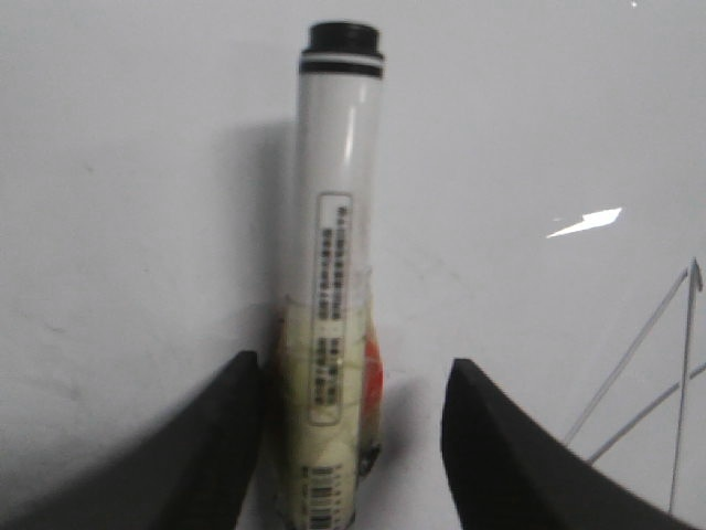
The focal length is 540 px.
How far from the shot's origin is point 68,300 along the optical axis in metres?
0.10

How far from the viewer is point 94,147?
3.99 inches

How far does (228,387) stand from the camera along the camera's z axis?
0.10m

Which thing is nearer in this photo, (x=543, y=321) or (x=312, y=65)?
(x=312, y=65)

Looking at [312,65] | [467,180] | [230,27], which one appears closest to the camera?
[312,65]

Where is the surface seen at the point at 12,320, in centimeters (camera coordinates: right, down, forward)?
(-6.2, 1.4, 10.0)

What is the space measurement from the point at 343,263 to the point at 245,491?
49 millimetres

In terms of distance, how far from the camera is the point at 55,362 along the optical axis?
10.3cm

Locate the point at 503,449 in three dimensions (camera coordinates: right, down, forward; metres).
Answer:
(0.025, 0.035, 0.092)

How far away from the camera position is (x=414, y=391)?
12.9cm

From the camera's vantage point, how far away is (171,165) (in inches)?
4.18

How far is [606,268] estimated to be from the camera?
0.14 meters

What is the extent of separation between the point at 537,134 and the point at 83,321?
0.358ft

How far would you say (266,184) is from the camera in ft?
0.37

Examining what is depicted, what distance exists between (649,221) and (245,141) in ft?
0.36

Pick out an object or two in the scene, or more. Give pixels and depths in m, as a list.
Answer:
- marker (337, 221): 0.088 m

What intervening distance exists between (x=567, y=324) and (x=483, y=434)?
0.05 meters
